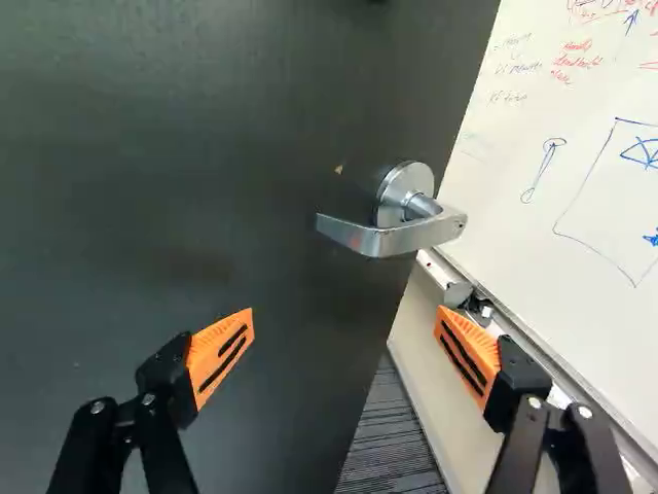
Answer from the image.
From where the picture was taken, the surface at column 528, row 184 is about 58 cm away.
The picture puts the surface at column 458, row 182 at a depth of 81 cm.
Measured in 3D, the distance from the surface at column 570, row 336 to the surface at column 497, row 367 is 55 cm.
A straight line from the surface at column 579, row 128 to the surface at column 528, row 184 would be 14 cm long.
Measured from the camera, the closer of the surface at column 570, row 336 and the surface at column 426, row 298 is the surface at column 570, row 336.
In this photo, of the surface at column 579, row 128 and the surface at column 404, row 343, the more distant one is the surface at column 404, row 343.
